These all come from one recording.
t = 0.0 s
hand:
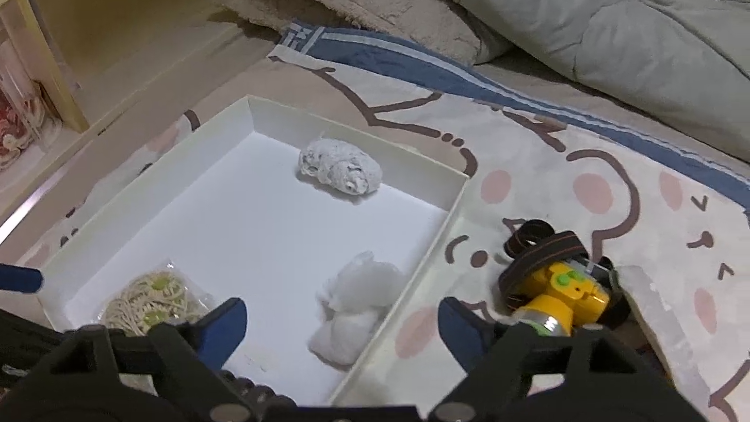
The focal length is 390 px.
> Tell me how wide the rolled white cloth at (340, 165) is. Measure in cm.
Best guess: 4.5 cm.
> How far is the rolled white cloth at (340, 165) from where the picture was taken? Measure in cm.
Around 35.0 cm.
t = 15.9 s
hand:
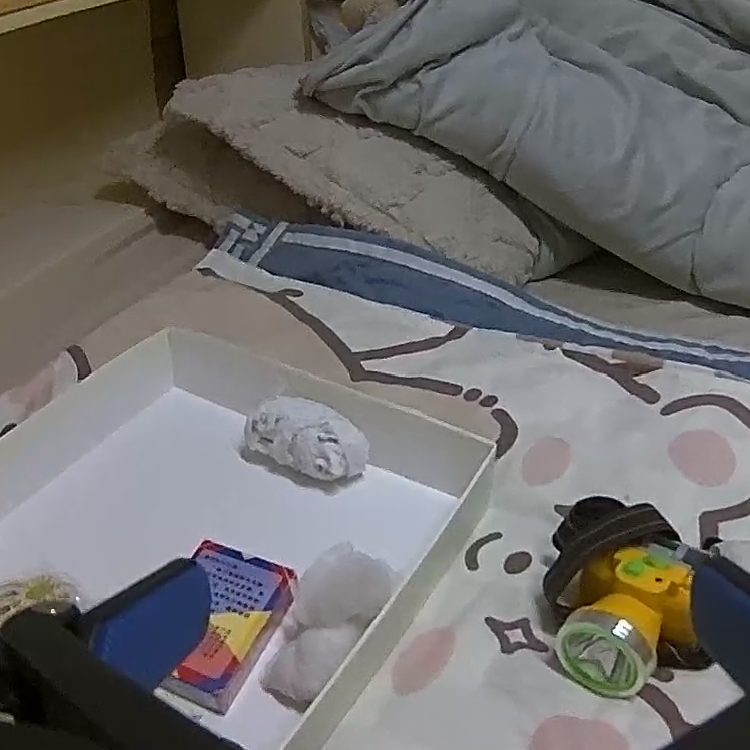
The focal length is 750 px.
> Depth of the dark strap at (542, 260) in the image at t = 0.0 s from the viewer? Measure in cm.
Around 25.3 cm.
